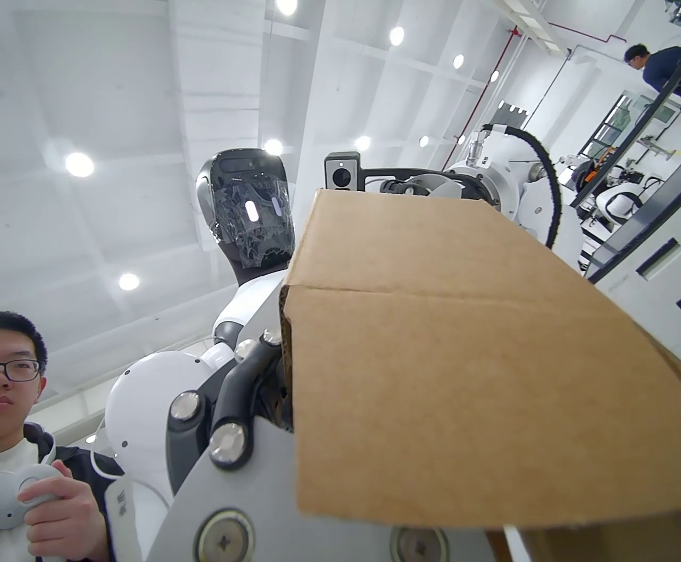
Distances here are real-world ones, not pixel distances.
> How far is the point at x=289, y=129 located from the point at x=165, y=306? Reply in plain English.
The 3D distance between the point at x=289, y=129 and the point at x=165, y=306 comes to 12.0 ft.
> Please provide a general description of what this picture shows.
The picture shows a white and black humanoid robot behind a cardboard box in a bright indoor space, with one person at the lower left and another at the upper right.
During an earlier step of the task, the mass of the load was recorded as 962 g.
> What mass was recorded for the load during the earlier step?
The recorded mass of the load was 962 g.
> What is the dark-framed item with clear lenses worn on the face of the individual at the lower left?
A pair of eyeglasses
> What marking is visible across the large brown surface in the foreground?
A crease line runs across the brown surface.
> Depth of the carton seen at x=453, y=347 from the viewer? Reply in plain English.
The distance from the camera to the carton seen at x=453, y=347 is 0.2 ft.
